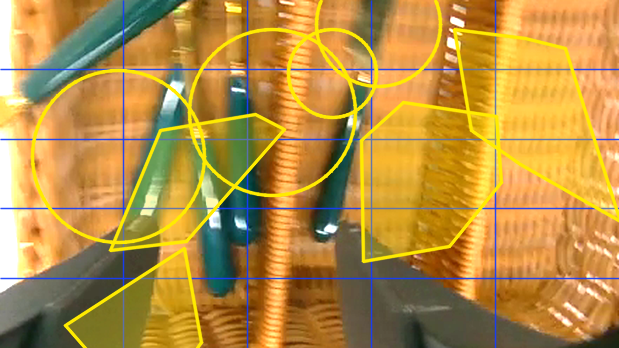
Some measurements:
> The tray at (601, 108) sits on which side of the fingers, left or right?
Right.
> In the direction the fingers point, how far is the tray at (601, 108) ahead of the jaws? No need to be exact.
About 13 cm.
